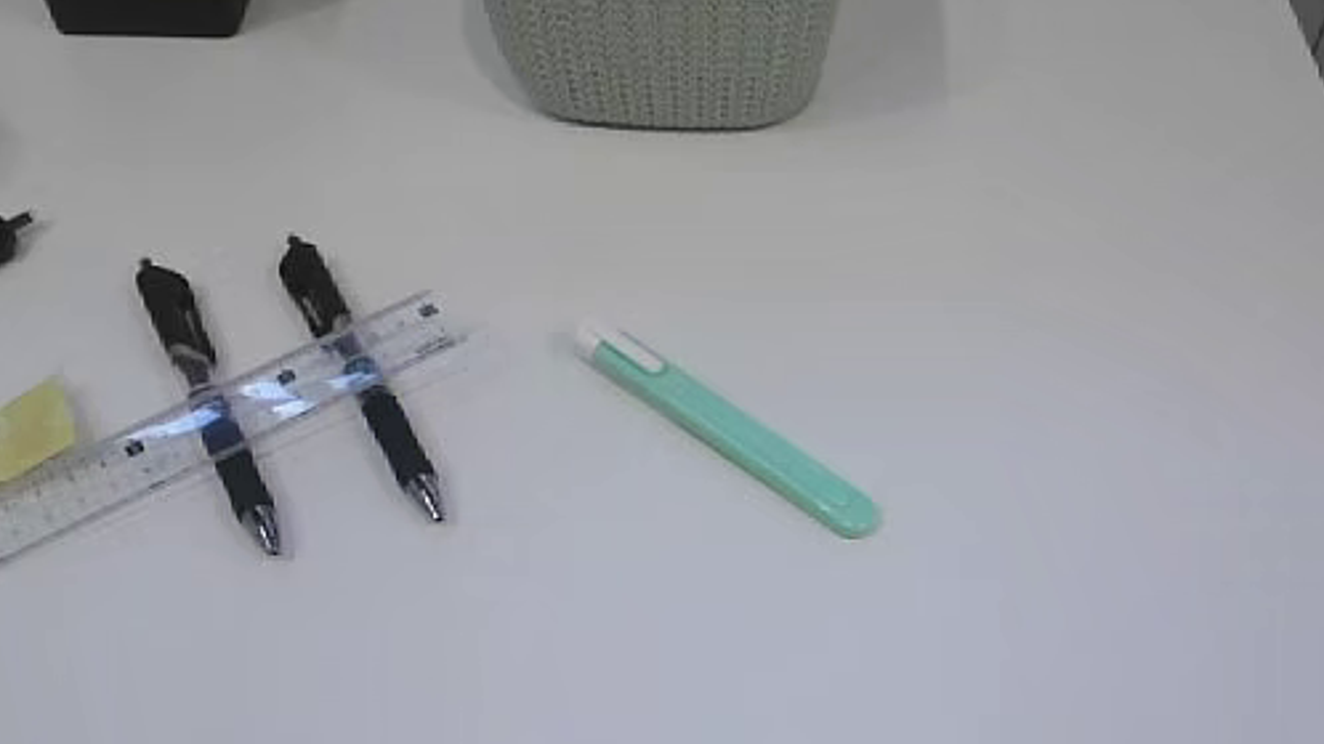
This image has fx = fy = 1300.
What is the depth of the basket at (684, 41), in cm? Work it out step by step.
Real size ≈ 13.1 cm
Opposite edges: (498, 39), (828, 39)
Apparent size = 828 − 498 = 330 px
Distance = focal length × real size / apparent size = 1300 × 13.1 / 330 = 51.6 cm
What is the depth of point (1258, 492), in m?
0.443
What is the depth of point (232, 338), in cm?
45.7
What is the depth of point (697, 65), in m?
0.514
